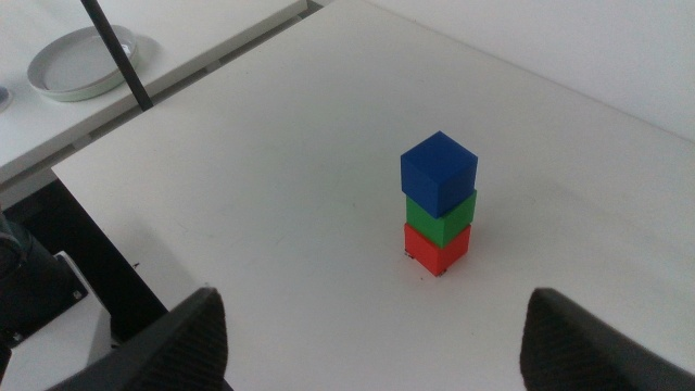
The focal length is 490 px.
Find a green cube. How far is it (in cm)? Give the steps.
Position in the image: (440, 229)
Edge pixels: (409, 224), (473, 217)
Span in pixels = √((473 − 409)² + (224 − 217)²) = 64 px
True span ≈ 6.3 cm
Distance from the camera = focal length × true span / span in pixels = 490 × 6.3 / 64 = 48.2 cm
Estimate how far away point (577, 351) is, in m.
0.09
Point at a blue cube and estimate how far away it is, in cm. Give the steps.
Position in the image: (438, 164)
Edge pixels: (411, 149), (466, 197)
Span in pixels = √((466 − 411)² + (197 − 149)²) = 73 px
True span ≈ 6.9 cm
Distance from the camera = focal length × true span / span in pixels = 490 × 6.9 / 73 = 46.3 cm
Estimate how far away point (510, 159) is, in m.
0.62
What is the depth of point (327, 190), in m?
0.62
